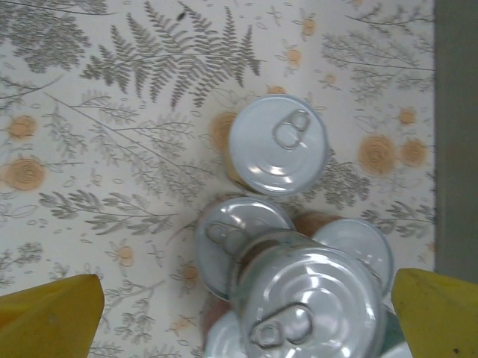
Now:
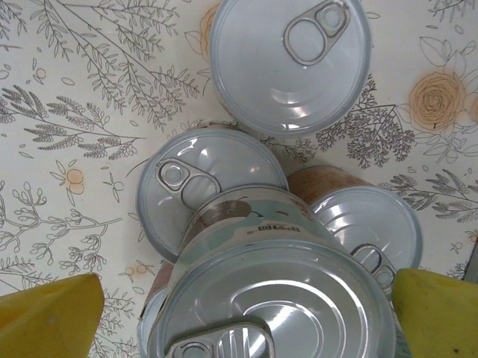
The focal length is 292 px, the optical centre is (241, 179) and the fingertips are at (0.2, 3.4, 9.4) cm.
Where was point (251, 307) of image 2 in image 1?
[296, 294]
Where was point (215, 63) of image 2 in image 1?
[233, 155]
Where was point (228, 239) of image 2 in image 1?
[275, 256]
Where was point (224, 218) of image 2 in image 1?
[265, 248]
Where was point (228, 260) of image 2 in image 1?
[279, 267]
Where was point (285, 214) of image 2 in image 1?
[301, 240]
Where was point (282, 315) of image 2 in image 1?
[314, 296]
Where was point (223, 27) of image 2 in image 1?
[236, 134]
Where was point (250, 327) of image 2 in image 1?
[299, 307]
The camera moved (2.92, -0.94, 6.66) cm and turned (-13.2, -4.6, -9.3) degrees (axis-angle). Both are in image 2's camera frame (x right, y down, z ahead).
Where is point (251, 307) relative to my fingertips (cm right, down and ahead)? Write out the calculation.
In image 1: (296, 294)
Lens distortion: small
With the camera's turn undone = (296, 294) rotated by (13.2, 4.6, 9.3) degrees = (303, 232)
Shift in y = 232 − 307 = -75 px
Pixels from centre = 232 − 179 = 53 px
Depth = (focal length × move down − pixels from centre × move ahead) ÷ shift = (292 × (-0.94) − 53 × 6.66) ÷ (-75) = (-274.48 − 352.98) ÷ (-75) = -627.46 ÷ (-75) = 8.4 cm
Right of the camera = (x − centre x) × depth ÷ focal length = (251 − 241) × 8.4 ÷ 292 = 0.3 cm
Down from the camera = (y − centre y) × depth ÷ focal length = (307 − 179) × 8.4 ÷ 292 = 3.7 cm
From the fingertips = (right, down, depth) − fingertips = (0.3, 3.7, 8.4) − (0.2, 3.4, 9.4) = (0.1, 0.3, -1.0) cm
Between the fingers? yes
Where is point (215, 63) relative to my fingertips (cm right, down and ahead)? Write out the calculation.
In image 1: (233, 155)
Lens distortion: small
With the camera's turn undone = (233, 155) rotated by (13.2, 4.6, 9.3) degrees = (266, 86)
Shift in x = 266 − 215 = 51 px
Pixels from centre = 266 − 241 = 25 px
Depth = (focal length × move right − pixels from centre × move ahead) ÷ shift = (292 × 2.92 − 25 × 6.66) ÷ 51 = (852.64 − 166.5) ÷ 51 = 686.14 ÷ 51 = 13.5 cm
Right of the camera = (x − centre x) × depth ÷ focal length = (215 − 241) × 13.5 ÷ 292 = -1.2 cm
Down from the camera = (y − centre y) × depth ÷ focal length = (63 − 179) × 13.5 ÷ 292 = -5.4 cm
From the fingertips = (right, down, depth) − fingertips = (-1.2, -5.4, 13.5) − (0.2, 3.4, 9.4) = (-1.4, -8.8, 4.1) cm
Between the fingers? no
